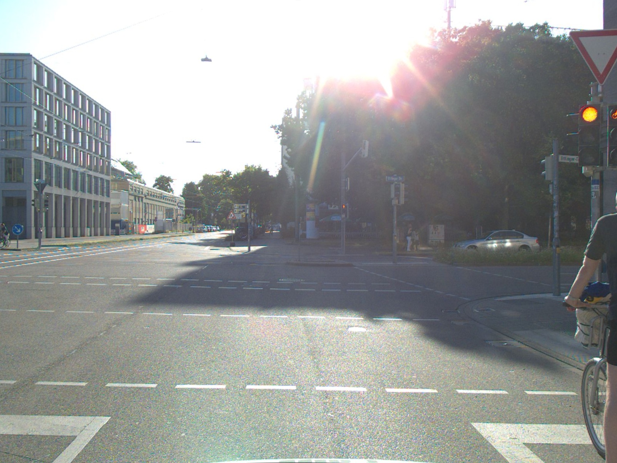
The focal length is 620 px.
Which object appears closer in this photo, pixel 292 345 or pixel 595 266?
pixel 595 266

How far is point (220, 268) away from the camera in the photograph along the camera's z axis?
22.6 metres

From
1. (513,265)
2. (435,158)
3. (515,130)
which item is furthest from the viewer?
(515,130)

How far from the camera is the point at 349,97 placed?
46246mm

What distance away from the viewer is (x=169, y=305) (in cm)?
1248

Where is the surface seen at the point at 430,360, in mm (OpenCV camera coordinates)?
(1507, 1515, 7730)

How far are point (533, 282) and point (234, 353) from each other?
13.1m

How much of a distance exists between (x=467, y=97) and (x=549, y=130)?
609cm

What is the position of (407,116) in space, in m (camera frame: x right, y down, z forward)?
(6.86, -7.66, 43.55)

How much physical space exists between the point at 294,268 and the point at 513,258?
8824 millimetres

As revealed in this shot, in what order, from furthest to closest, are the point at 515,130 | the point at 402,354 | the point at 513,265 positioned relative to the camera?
1. the point at 515,130
2. the point at 513,265
3. the point at 402,354

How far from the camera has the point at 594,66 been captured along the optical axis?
8.70m

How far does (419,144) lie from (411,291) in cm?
2809

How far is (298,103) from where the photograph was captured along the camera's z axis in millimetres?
51309

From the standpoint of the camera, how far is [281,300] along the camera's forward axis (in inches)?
544

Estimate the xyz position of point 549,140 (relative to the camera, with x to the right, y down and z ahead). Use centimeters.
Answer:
(1583, -569, 4121)

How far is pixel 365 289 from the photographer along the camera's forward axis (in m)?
16.4

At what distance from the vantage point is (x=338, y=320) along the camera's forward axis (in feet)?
36.0

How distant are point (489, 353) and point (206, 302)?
21.7 ft

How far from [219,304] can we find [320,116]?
142ft

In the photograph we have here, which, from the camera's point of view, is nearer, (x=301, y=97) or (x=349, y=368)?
(x=349, y=368)

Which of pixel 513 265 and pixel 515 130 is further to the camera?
pixel 515 130

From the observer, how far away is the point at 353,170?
46266 mm
